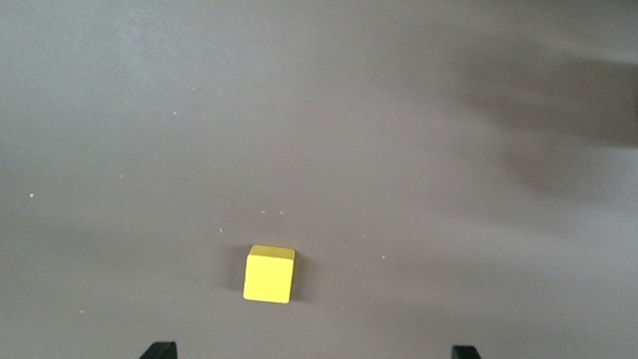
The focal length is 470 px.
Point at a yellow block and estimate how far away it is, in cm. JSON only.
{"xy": [270, 264], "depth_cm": 48.9}
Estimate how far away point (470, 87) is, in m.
0.540
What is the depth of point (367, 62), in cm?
53.4
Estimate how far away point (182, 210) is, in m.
0.544
